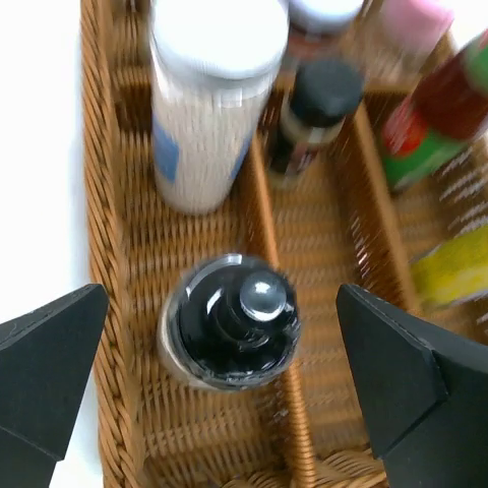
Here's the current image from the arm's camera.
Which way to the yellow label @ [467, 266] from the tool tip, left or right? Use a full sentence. Relative to the gripper, the yellow label @ [467, 266] is on the right.
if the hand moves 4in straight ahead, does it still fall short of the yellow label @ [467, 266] no
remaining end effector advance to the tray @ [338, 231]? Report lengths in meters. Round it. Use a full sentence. The remaining forward travel before the fingers are even with the tray @ [338, 231] is 0.13m.
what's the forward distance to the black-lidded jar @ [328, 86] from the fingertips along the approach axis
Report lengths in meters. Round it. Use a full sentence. The forward distance from the fingertips along the gripper's axis to the black-lidded jar @ [328, 86] is 0.13m.
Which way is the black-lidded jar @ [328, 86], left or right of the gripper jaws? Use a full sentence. The black-lidded jar @ [328, 86] is positioned to the gripper's right.
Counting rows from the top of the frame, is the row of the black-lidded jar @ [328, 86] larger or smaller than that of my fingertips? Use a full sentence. The row number is smaller for the black-lidded jar @ [328, 86].
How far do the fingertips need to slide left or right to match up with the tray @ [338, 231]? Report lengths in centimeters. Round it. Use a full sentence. The arm's lateral step to align the jaws with the tray @ [338, 231] is 9cm right.
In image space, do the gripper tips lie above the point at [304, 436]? Yes.
